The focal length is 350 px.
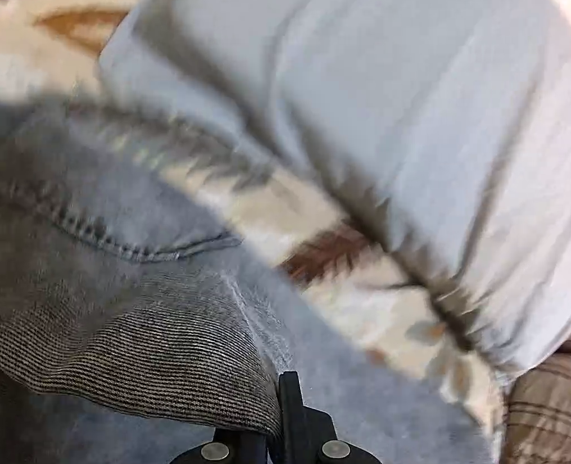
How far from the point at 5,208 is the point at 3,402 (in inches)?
2.69

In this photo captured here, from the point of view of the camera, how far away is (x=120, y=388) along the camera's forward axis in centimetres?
7.4

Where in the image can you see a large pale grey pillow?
[408,107]

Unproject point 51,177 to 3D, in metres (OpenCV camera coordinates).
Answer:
(-0.090, -0.025, 0.112)

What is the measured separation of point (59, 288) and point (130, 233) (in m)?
0.042

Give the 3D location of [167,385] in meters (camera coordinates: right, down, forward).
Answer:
(-0.030, 0.039, 0.078)

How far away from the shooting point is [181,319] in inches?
3.73

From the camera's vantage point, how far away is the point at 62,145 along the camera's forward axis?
0.402 ft

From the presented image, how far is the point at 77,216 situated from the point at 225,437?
9.4cm

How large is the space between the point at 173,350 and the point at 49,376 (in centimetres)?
3.6

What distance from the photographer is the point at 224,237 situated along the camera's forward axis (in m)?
0.159

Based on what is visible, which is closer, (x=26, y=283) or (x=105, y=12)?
(x=26, y=283)

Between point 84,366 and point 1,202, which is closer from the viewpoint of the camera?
point 84,366

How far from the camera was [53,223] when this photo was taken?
104mm

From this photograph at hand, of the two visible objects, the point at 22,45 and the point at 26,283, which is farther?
the point at 22,45

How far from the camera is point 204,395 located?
3.10 inches

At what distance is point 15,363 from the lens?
0.066m

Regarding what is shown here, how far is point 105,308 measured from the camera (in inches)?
3.65
